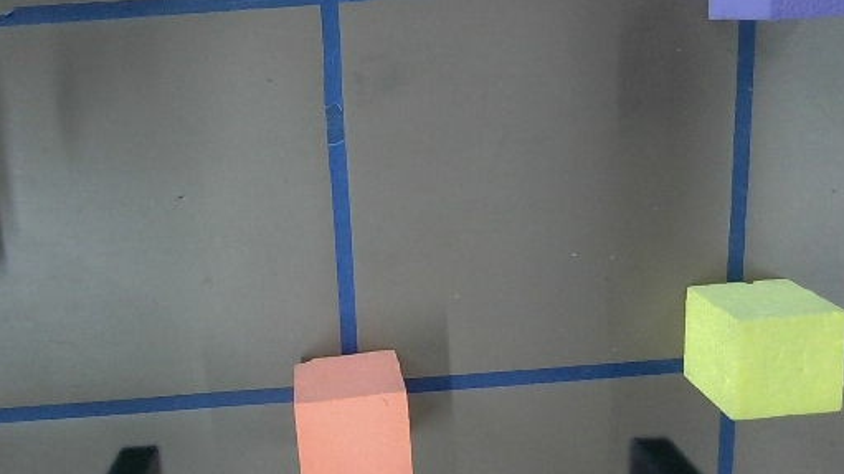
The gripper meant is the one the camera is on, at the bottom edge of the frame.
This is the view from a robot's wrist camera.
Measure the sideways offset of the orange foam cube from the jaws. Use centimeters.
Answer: Left: 0.4cm.
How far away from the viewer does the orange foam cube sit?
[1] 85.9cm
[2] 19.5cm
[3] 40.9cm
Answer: 3
